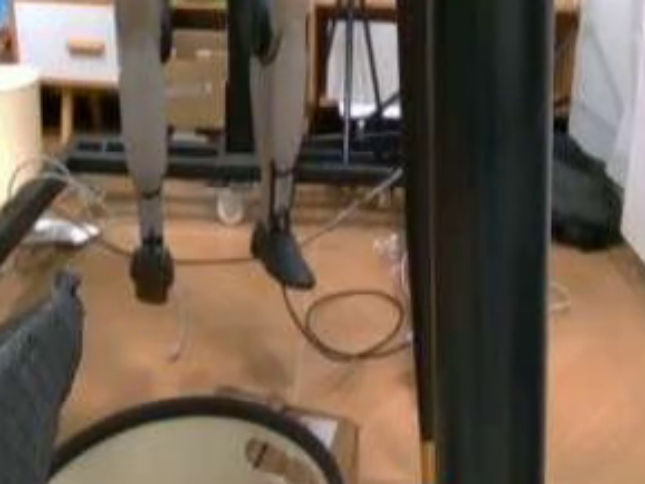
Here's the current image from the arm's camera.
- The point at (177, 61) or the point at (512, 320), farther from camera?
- The point at (177, 61) is deeper.
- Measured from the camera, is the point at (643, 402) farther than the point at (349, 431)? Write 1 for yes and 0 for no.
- 1
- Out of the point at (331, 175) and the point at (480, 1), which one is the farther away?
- Looks like the point at (331, 175).
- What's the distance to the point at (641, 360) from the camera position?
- 1.48 metres.
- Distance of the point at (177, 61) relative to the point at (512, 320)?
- Roughly 1.92 metres.
